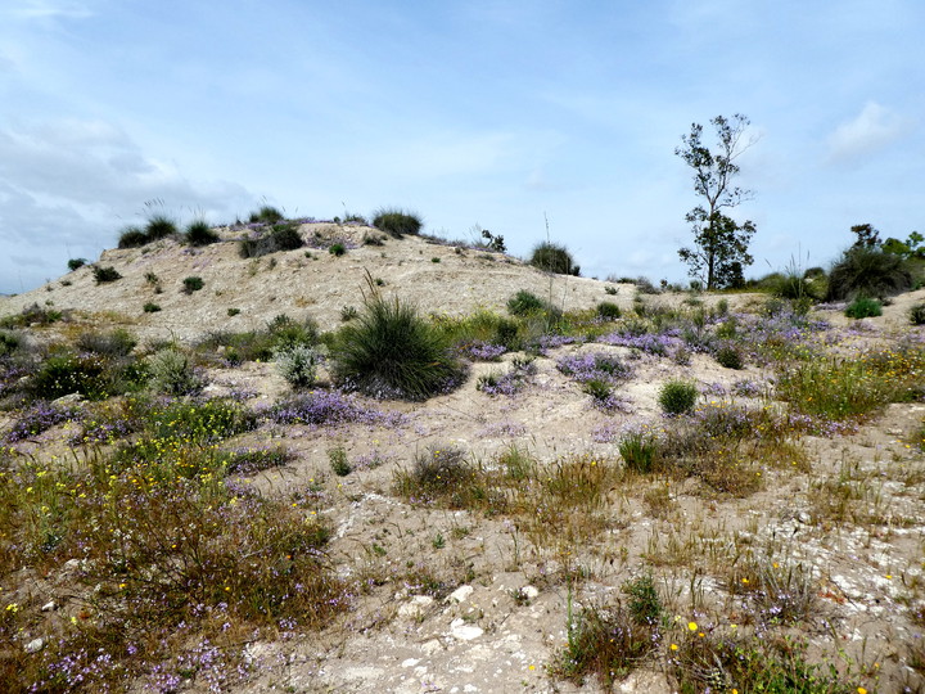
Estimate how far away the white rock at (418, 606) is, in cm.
379.3
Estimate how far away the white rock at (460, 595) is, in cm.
383.4
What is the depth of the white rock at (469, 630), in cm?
344.0
